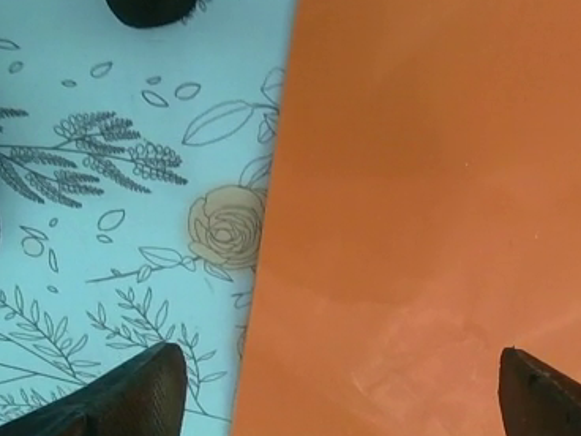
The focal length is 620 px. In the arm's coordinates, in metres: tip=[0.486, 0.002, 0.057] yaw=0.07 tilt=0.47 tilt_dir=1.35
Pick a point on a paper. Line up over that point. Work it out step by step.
Paper: pixel (547, 138)
Where the gripper would land: (320, 282)
Gap right in the image ≈ 0.066 m
Gap up in the image ≈ 0.042 m
Image right, in the arm's axes = (cos(yaw), sin(yaw)) = (cos(0.07), sin(0.07)) = (0.998, 0.070)
Image up, in the arm's axes = (-sin(yaw), cos(yaw)) = (-0.070, 0.998)
Move = gap right × image right + gap up × image up = 0.066 × (0.998, 0.070) + 0.042 × (-0.070, 0.998) = (0.063, 0.047) m
New position = tip + move = (0.486, 0.002) + (0.063, 0.047) = (0.549, 0.049) m
Length of the move = √(0.063² + 0.047²) = 0.079 m
Lined up to begin with (within 0.02 m)? 0.079 ≥ 0.02, so no
